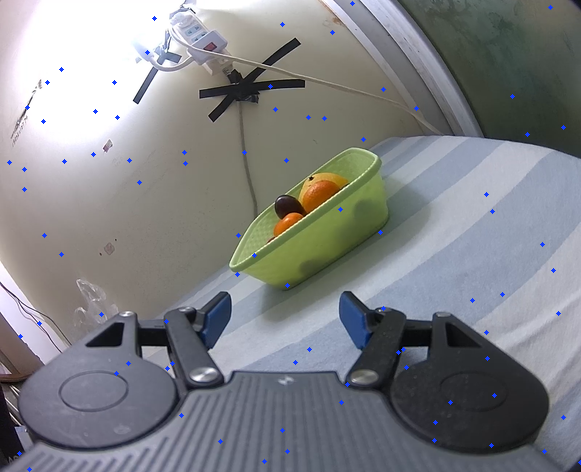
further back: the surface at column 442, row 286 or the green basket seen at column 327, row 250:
The green basket seen at column 327, row 250
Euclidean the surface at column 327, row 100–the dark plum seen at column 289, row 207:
12.5 inches
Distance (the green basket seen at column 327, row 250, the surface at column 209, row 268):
16.7 inches
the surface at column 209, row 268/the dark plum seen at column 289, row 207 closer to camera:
The dark plum seen at column 289, row 207
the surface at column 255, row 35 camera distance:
16.6 inches
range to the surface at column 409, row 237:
7.4 inches
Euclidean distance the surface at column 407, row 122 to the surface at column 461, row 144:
11.2 inches
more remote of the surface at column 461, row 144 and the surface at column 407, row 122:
The surface at column 407, row 122
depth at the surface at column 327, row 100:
18.6 inches
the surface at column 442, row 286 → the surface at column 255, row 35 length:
20.7 inches
